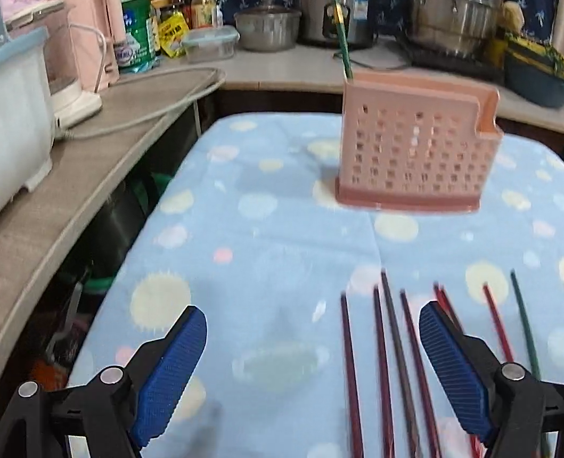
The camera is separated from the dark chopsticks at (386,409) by 20 centimetres.
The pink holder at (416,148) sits 31 centimetres from the camera.
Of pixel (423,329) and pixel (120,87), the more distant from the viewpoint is pixel (120,87).
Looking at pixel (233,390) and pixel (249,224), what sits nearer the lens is pixel (233,390).
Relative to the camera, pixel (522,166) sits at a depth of 43 centimetres.
